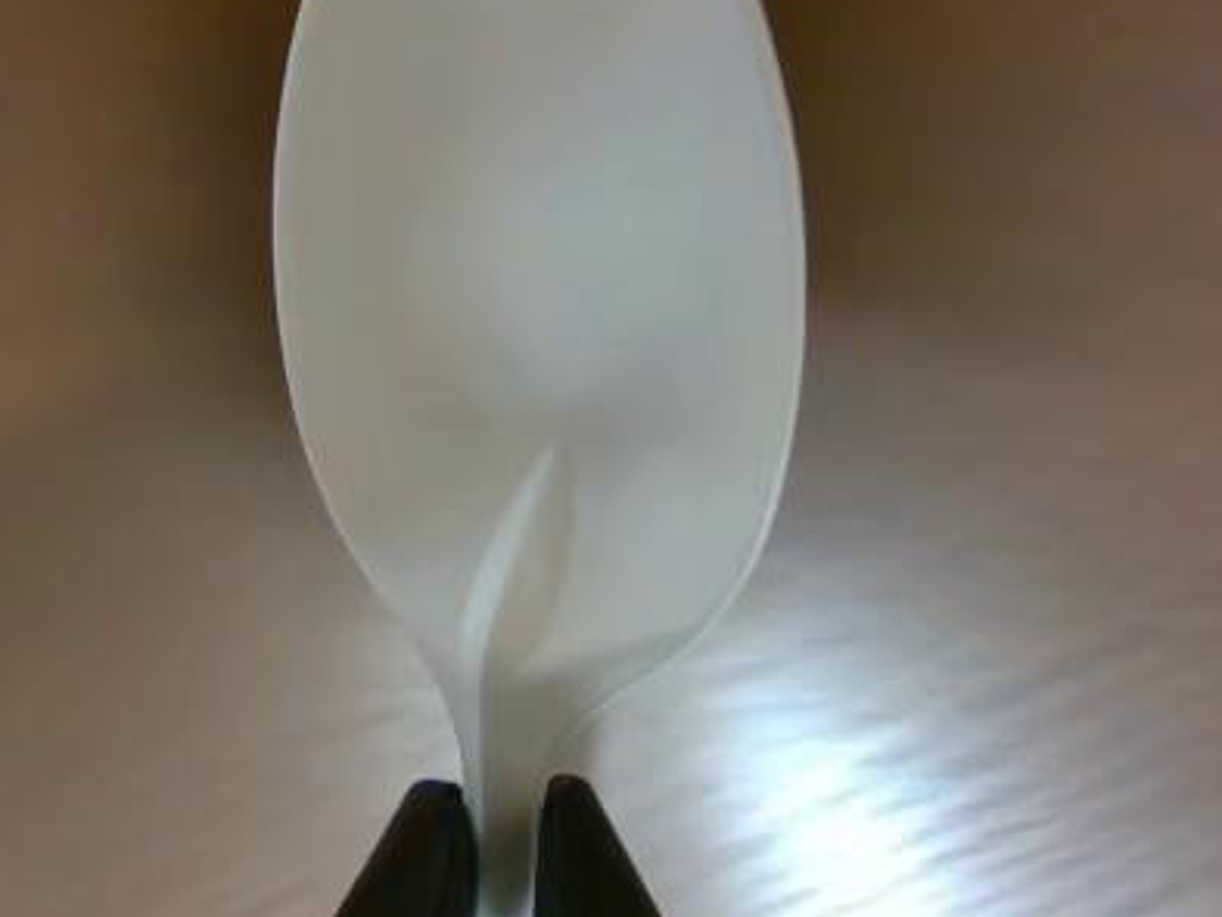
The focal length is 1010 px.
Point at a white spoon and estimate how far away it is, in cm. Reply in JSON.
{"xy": [542, 253], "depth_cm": 9.4}
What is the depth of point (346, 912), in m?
0.072
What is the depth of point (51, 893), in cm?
14.1
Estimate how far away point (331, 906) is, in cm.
13.4
